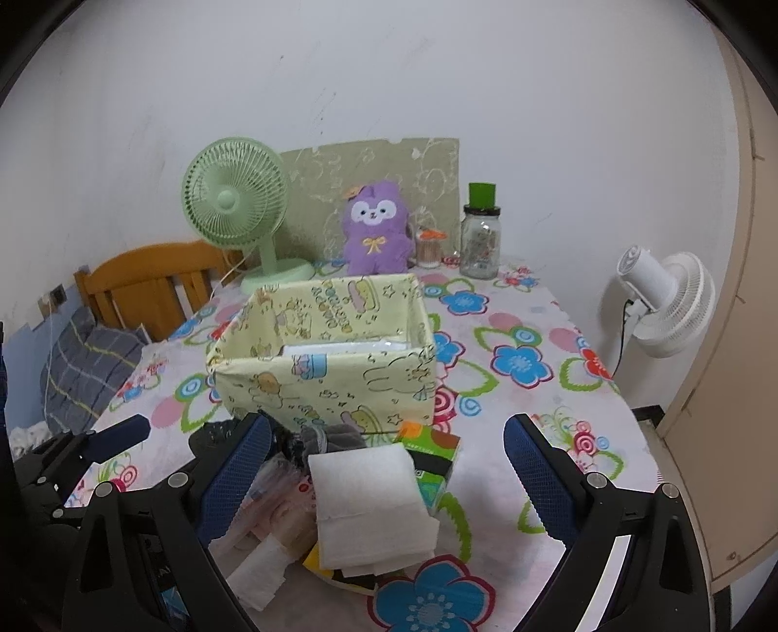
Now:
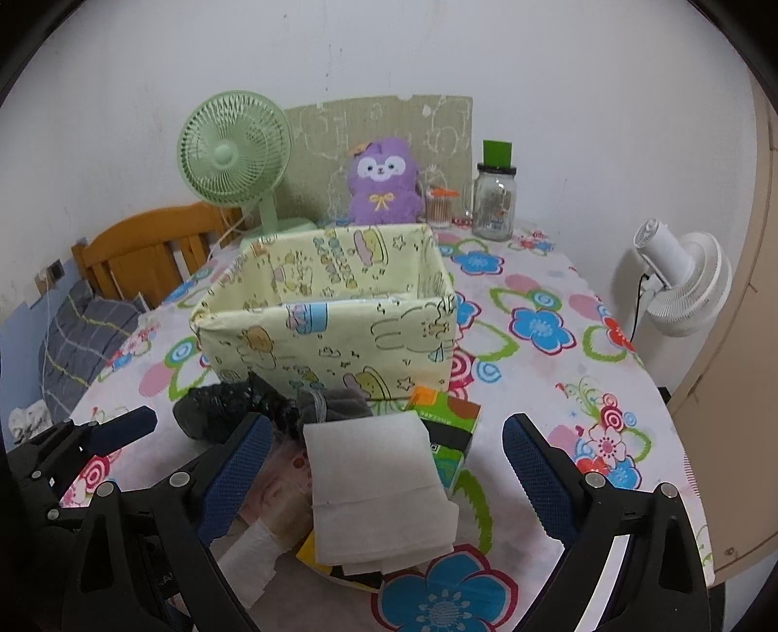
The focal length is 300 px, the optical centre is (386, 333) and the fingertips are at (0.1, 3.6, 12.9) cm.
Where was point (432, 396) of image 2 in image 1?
[418, 430]
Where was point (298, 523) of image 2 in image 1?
[304, 537]
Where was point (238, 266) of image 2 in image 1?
[244, 314]
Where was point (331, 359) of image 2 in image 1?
[330, 400]
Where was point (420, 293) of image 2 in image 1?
[408, 337]
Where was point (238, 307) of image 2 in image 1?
[247, 352]
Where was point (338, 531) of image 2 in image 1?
[338, 540]
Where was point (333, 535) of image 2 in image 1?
[334, 543]
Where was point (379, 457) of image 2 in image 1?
[371, 480]
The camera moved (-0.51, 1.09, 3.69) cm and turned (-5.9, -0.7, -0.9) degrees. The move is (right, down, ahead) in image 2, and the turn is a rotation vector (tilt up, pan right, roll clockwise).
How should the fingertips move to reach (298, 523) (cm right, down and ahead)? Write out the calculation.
Match in image 1: (304, 537)
Lens distortion: too large to triangulate
Estimated depth ≈ 14.6 cm
Right of the camera ≈ -5.2 cm
Down from the camera ≈ 11.2 cm
From the fingertips = (right, down, depth) - fingertips = (-5.2, 11.2, 14.6) - (0.1, 3.6, 12.9) = (-5.3, 7.6, 1.7) cm
Would the fingertips close on that exact spot? no
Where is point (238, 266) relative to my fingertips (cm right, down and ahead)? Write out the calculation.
Match in image 1: (244, 314)
Lens distortion: too large to triangulate
Estimated depth ≈ 26.5 cm
Right of the camera ≈ -14.7 cm
Down from the camera ≈ -6.6 cm
From the fingertips = (right, down, depth) - fingertips = (-14.7, -6.6, 26.5) - (0.1, 3.6, 12.9) = (-14.8, -10.2, 13.6) cm
Would the fingertips close on that exact spot? no
